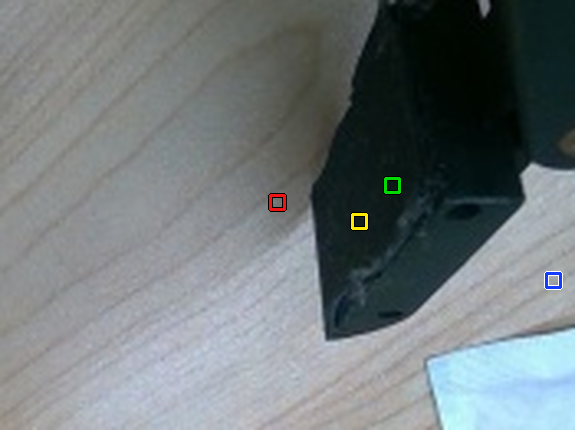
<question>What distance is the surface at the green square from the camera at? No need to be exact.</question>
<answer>~76 mm</answer>
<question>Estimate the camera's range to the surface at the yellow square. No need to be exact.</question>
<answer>~84 mm</answer>
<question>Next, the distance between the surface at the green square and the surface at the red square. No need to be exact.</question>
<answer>~32 mm</answer>
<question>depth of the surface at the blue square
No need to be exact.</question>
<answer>~119 mm</answer>
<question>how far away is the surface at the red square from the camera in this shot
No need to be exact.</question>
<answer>~106 mm</answer>
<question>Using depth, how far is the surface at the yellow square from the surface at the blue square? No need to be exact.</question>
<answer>~48 mm</answer>
